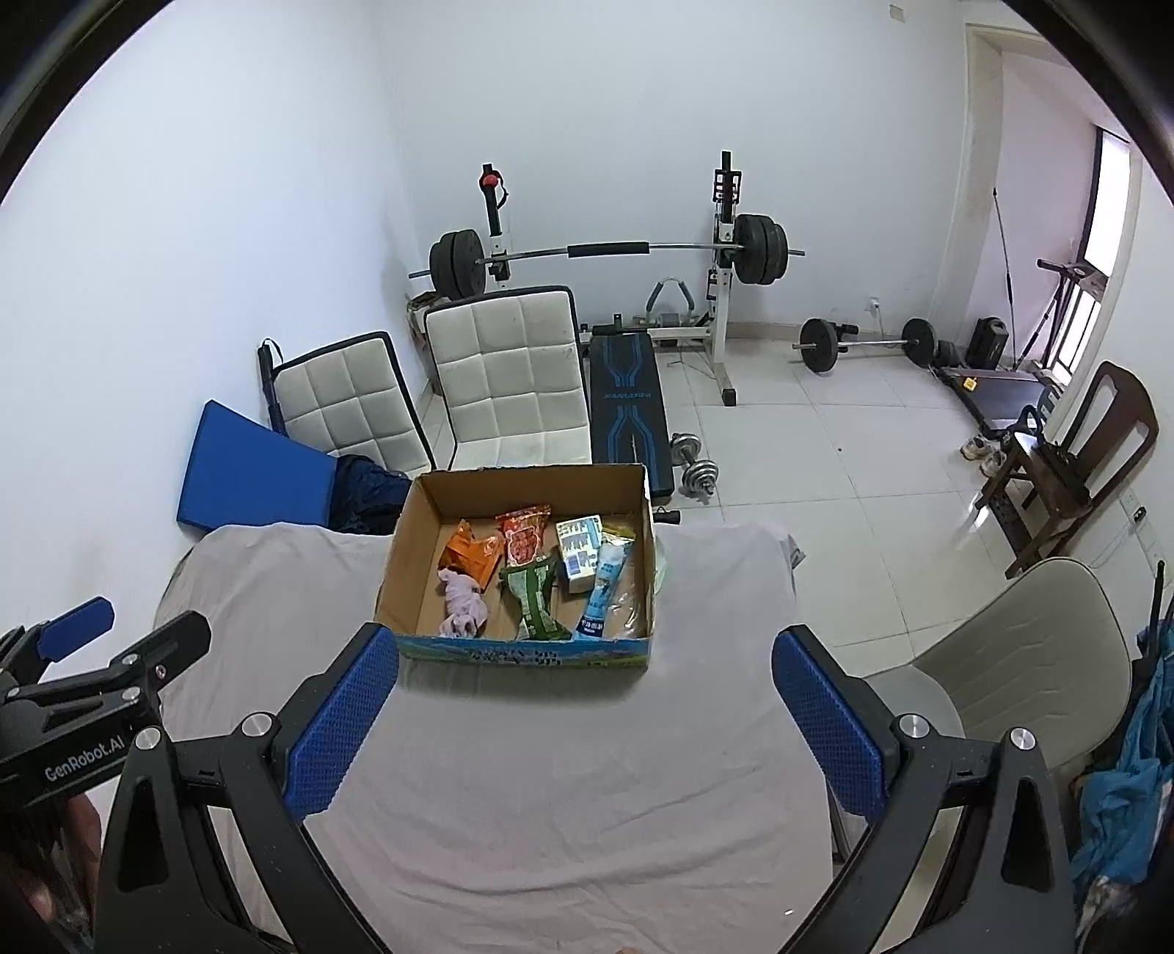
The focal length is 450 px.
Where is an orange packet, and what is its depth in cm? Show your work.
Pixel: (474, 551)
Endpoints: (448, 539), (497, 564)
Apparent size = sqrt((497 - 448)^2 + (564 - 539)^2) = 55 px
Actual size ≈ 8.4 cm
Distance from the camera = focal length * actual size / apparent size = 450 * 8.4 / 55 = 68.7 cm
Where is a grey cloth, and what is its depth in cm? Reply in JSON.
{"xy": [558, 771], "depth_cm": 48.7}
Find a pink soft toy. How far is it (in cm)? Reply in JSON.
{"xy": [463, 606], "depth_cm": 61.4}
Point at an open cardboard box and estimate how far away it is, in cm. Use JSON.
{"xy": [412, 547], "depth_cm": 65.5}
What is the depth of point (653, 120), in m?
1.51
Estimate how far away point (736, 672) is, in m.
0.56
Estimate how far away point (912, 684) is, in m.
0.75
